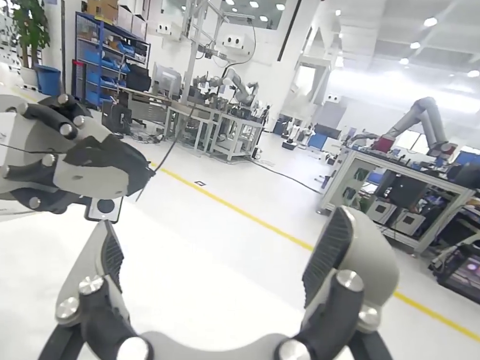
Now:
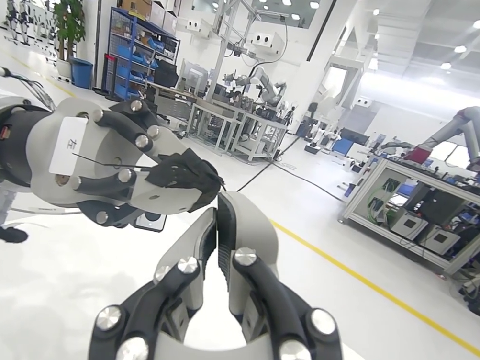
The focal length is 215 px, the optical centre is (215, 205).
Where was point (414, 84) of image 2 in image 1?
[376, 79]
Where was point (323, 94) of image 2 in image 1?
[295, 92]
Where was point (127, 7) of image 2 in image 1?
[92, 11]
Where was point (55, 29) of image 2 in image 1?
[17, 36]
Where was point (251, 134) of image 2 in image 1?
[228, 134]
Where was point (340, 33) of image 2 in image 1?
[307, 33]
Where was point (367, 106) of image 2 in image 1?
[337, 102]
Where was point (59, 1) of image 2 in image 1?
[19, 7]
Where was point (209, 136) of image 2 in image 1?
[187, 138]
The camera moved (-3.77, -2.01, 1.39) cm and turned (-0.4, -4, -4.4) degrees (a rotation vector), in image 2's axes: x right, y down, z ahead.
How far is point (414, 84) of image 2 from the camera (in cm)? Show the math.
Same point in image 1: (376, 79)
Lens distortion: small
Without the rotation = (376, 79) rotated by (0.4, 4, 4.4) degrees = (412, 84)
Disparity in x = 412 − 414 = -2 px, too small to triangulate
Depth by eye ≈ 493.5 cm
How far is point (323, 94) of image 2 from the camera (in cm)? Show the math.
Same point in image 1: (295, 92)
Lens distortion: small
Without the rotation = (295, 92) rotated by (0.4, 4, 4.4) degrees = (322, 94)
Disparity in x = 322 − 323 = -1 px, too small to triangulate
Depth by eye ≈ 550.1 cm
